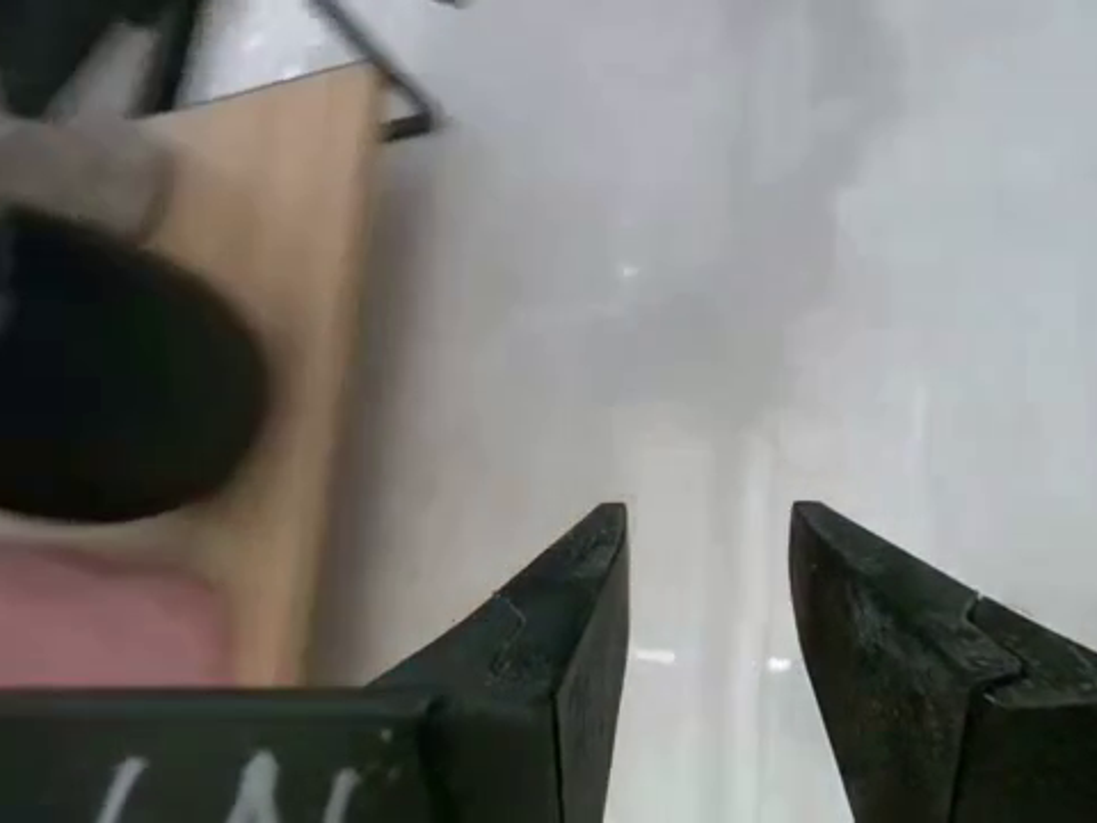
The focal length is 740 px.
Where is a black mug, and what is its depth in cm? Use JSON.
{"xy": [85, 366], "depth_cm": 21.9}
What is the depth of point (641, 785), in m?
0.26
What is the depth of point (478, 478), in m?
0.31
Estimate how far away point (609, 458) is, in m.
0.29
